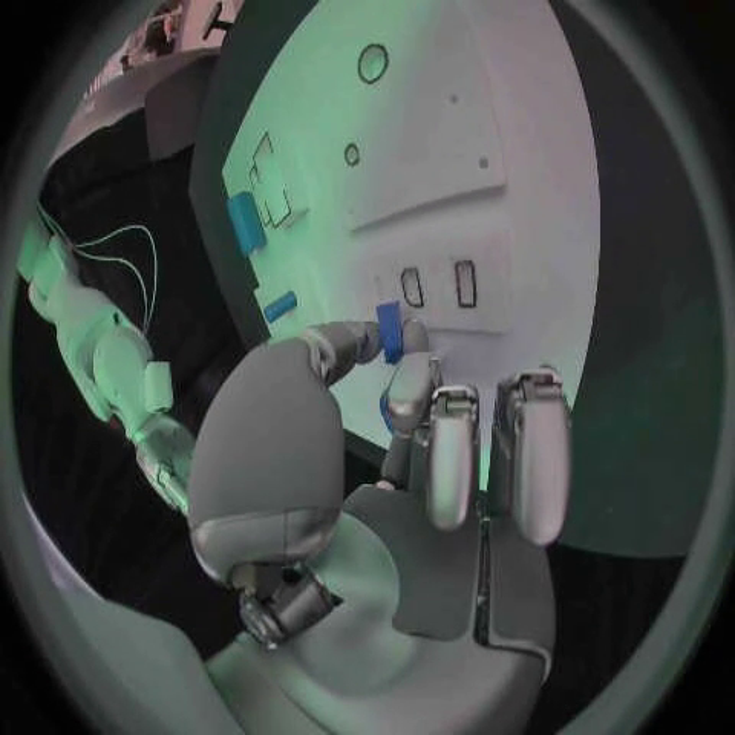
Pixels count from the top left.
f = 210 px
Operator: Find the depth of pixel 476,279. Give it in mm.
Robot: ~108 millimeters.
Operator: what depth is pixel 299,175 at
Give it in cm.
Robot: ~14.7 centimeters.
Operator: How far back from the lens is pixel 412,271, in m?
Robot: ~0.132 meters.
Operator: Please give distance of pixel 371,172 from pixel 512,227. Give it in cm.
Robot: ~8.8 centimeters.
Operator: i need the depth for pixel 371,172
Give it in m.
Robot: ~0.112 meters.
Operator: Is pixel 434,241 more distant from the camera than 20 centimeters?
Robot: No.
